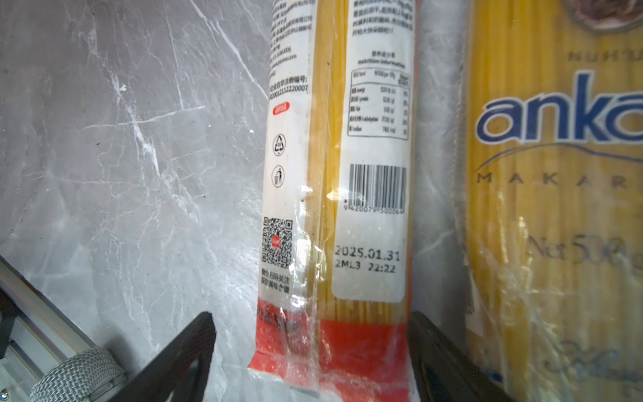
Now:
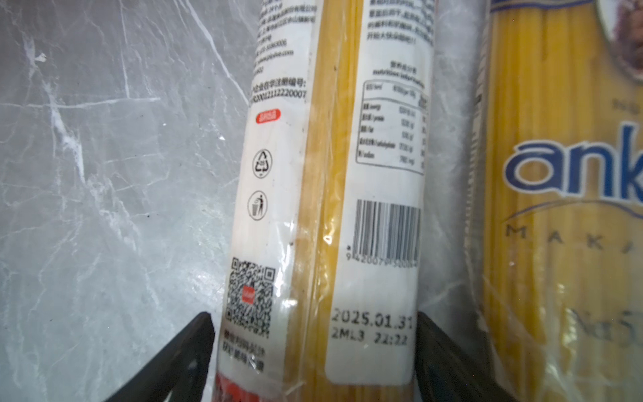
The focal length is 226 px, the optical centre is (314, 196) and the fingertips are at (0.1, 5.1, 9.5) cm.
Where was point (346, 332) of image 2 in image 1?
[346, 262]
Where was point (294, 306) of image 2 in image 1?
[307, 244]
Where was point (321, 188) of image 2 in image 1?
[322, 158]
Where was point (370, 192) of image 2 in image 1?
[360, 158]
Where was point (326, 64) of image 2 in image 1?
[321, 61]
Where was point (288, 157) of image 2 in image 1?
[297, 137]
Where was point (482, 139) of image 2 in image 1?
[463, 103]
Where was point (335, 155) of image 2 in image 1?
[332, 132]
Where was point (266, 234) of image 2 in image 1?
[285, 196]
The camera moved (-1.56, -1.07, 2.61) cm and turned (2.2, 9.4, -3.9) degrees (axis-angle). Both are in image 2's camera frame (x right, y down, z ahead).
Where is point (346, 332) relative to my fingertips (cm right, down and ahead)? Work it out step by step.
Match in image 1: (346, 262)
Lens distortion: small
With the camera's turn undone = (346, 262) rotated by (-2.2, -9.4, 3.9) degrees = (304, 272)
Parallax in y = 272 - 332 = -60 px
Pixels from centre = 272 - 196 = 76 px
Depth = (focal length * move down - pixels from centre * move ahead) / parallax = (226 * (-1.07) - 76 * 2.61) / (-60) = (-241.82 - 198.36) / (-60) = -440.18 / (-60) = 7.3 cm
Right of the camera: about 1.0 cm
Down from the camera: about 4.1 cm
From the fingertips = (right, down, depth) - fingertips = (1.0, 4.1, 7.3) - (0.1, 5.1, 9.5) = (0.9, -1.0, -2.2) cm
If I closed now, would that point be between the fingertips? no
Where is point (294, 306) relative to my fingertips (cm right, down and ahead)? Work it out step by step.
Match in image 1: (307, 244)
Lens distortion: small
With the camera's turn undone = (307, 244) rotated by (-2.2, -9.4, 3.9) degrees = (265, 252)
Parallax in y = 252 - 306 = -54 px
Pixels from centre = 252 - 196 = 56 px
Depth = (focal length * move down - pixels from centre * move ahead) / parallax = (226 * (-1.07) - 56 * 2.61) / (-54) = (-241.82 - 146.16) / (-54) = -387.98 / (-54) = 7.2 cm
Right of the camera: about -0.7 cm
Down from the camera: about 3.3 cm
From the fingertips = (right, down, depth) - fingertips = (-0.7, 3.3, 7.2) - (0.1, 5.1, 9.5) = (-0.8, -1.8, -2.3) cm
If I closed now, would that point be between the fingertips? no
